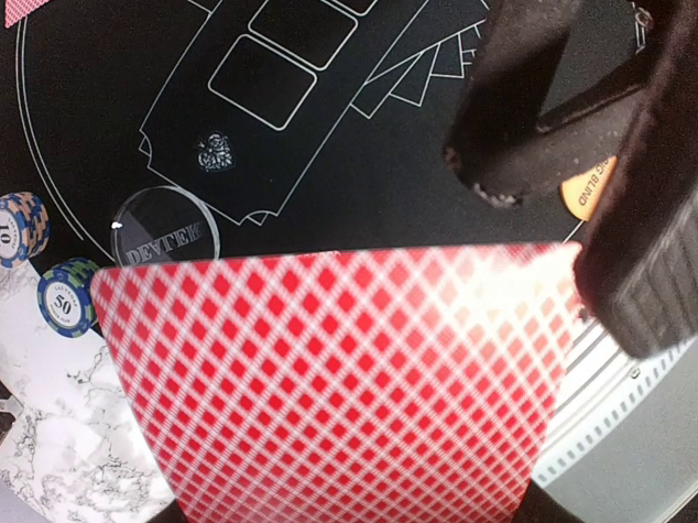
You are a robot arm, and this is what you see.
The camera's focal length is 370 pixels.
distance camera the spot at pixel column 99, row 161
roughly 164 millimeters
distance camera the spot at pixel column 268, row 187
roughly 177 millimeters
distance camera the spot at pixel column 635, row 493
roughly 301 millimeters
distance camera the spot at pixel column 203, row 405
roughly 44 millimeters
distance camera the spot at pixel column 184, row 468
roughly 48 millimeters
distance camera the spot at pixel column 339, row 226
roughly 185 millimeters
camera to the spot at pixel column 358, row 219 distance pls
roughly 185 millimeters
How far do you reckon the spot at pixel column 268, row 187 is from the spot at pixel column 184, row 468?
roughly 146 millimeters
